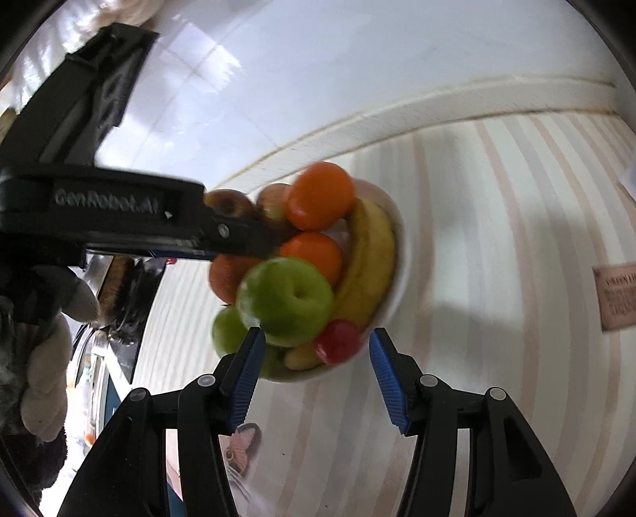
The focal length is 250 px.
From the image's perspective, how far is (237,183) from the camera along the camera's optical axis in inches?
16.60

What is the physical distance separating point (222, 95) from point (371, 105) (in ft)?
0.673

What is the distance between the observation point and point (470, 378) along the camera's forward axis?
0.410 feet

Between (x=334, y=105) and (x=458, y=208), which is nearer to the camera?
(x=458, y=208)

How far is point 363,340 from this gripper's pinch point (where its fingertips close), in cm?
4.2

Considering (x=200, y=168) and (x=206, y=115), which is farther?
(x=200, y=168)

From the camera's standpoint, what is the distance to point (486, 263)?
0.494ft

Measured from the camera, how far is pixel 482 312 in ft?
0.456

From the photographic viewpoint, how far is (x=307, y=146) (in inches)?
12.73

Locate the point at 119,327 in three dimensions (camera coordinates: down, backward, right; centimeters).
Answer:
(16.5, -52.8, -56.6)

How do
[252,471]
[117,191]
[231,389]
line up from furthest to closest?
[252,471], [231,389], [117,191]

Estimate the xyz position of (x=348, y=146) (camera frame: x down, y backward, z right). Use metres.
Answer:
(-0.170, -0.307, 0.046)

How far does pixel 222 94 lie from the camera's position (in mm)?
259

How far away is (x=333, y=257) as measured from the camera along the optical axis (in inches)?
7.18

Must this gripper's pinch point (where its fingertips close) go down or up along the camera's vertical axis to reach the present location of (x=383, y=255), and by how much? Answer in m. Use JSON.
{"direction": "up", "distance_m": 0.047}

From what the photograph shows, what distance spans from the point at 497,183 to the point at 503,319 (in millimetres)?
123

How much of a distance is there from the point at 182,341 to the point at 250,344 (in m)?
0.337

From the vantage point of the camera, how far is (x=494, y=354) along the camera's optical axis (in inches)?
4.80

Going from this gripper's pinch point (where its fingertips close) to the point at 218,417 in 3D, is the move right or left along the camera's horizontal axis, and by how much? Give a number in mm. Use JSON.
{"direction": "left", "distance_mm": 31}

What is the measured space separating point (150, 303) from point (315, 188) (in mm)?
603

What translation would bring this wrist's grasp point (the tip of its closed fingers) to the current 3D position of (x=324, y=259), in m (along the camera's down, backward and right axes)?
(-0.044, -0.051, 0.005)

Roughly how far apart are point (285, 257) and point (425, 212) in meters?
0.140

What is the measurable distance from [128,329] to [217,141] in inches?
22.83

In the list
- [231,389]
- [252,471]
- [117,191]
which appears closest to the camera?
[117,191]

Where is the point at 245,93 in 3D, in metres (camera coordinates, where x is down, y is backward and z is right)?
(-0.238, -0.258, -0.094)

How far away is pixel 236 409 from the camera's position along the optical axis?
69mm

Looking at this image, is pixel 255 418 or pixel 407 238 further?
pixel 255 418
